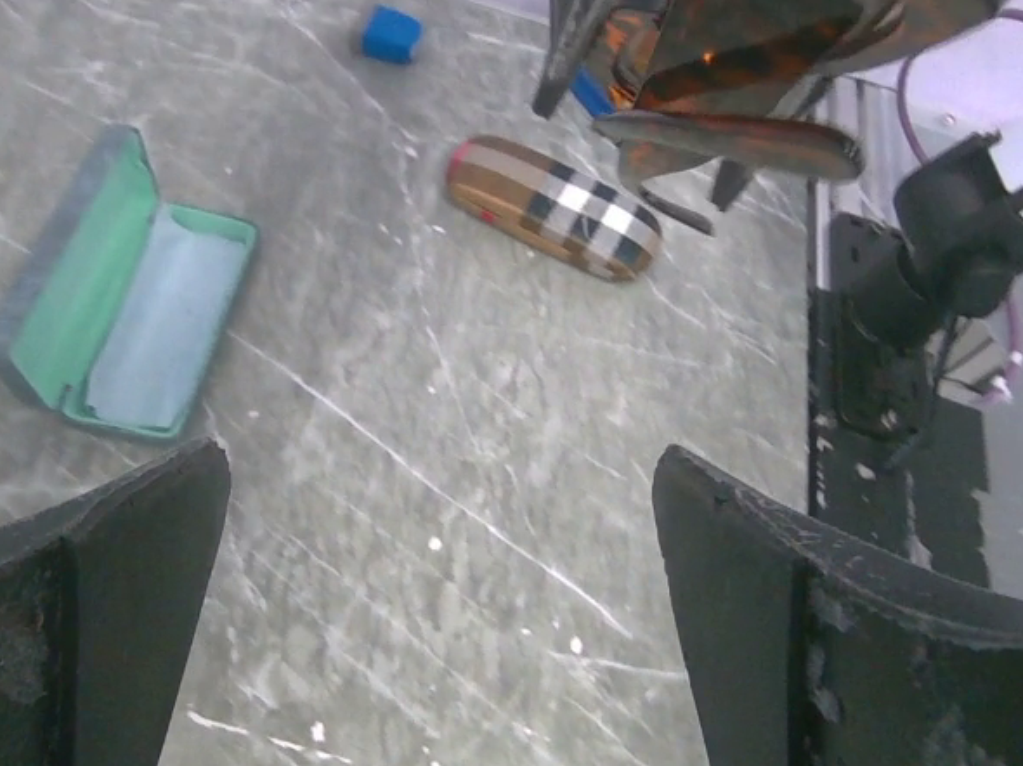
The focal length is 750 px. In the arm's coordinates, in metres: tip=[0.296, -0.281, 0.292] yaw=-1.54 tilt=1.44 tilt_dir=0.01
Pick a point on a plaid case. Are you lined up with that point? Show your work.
Plaid case: pixel (573, 217)
Spot straight below the gripper: (362, 682)
Gap right in the image ~ 0.119 m
Gap up in the image ~ 0.296 m
Image right, in the arm's axes = (cos(yaw), sin(yaw)) = (cos(-1.54), sin(-1.54)) = (0.031, -1.000)
Image up, in the arm's axes = (-sin(yaw), cos(yaw)) = (1.000, 0.031)
Move = gap right * image right + gap up * image up = 0.119 * (0.031, -1.000) + 0.296 * (1.000, 0.031) = (0.300, -0.110) m
Target = tip + move = (0.296, -0.281) + (0.300, -0.110) = (0.596, -0.391) m
Length of the move = sqrt(0.300**2 + (-0.110)**2) = 0.320 m
Lined up (within 0.02 m)? 0.320 >= 0.02, so no
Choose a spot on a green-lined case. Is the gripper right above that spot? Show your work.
Green-lined case: pixel (103, 337)
Spot straight below the gripper: (362, 682)
Gap right in the image ~ -0.164 m
Gap up in the image ~ 0.177 m
Image right, in the arm's axes = (cos(yaw), sin(yaw)) = (cos(-1.54), sin(-1.54)) = (0.031, -1.000)
Image up, in the arm's axes = (-sin(yaw), cos(yaw)) = (1.000, 0.031)
Move = gap right * image right + gap up * image up = -0.164 * (0.031, -1.000) + 0.177 * (1.000, 0.031) = (0.172, 0.169) m
Target = tip + move = (0.296, -0.281) + (0.172, 0.169) = (0.468, -0.112) m
Length of the move = sqrt(0.172**2 + 0.169**2) = 0.241 m
Lined up (within 0.02 m)? 0.241 >= 0.02, so no
